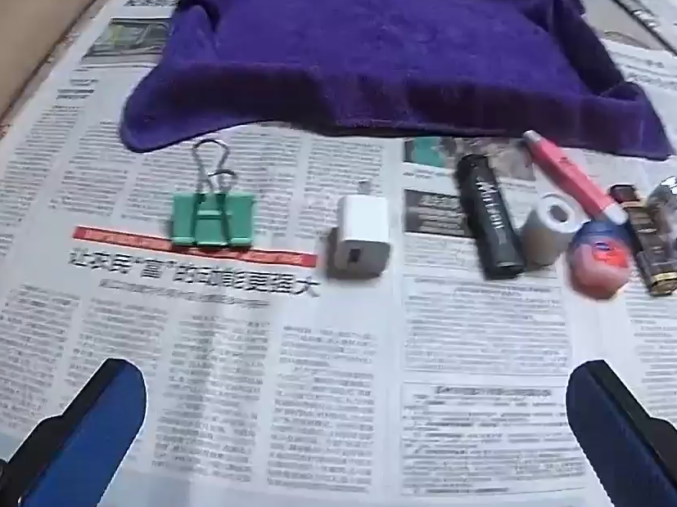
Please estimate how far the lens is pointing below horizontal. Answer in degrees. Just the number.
56
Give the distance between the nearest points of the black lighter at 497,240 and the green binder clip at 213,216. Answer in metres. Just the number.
0.117
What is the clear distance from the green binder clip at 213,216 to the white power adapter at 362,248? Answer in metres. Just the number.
0.041
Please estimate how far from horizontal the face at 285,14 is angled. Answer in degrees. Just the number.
0
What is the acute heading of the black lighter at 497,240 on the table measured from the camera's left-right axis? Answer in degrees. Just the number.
83
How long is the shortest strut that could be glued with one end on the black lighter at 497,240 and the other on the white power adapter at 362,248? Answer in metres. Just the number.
0.053
